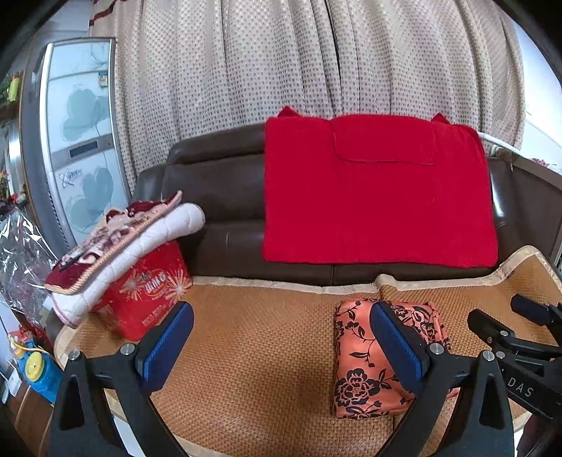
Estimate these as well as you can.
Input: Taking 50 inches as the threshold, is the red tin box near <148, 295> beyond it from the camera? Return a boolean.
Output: false
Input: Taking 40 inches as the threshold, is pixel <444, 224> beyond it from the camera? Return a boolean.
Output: false
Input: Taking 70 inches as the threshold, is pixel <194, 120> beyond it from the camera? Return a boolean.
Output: false
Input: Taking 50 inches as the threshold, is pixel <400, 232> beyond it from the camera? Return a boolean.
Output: false
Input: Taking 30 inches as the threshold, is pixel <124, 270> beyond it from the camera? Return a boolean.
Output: false
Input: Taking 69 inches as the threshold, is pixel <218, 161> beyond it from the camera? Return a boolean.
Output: false
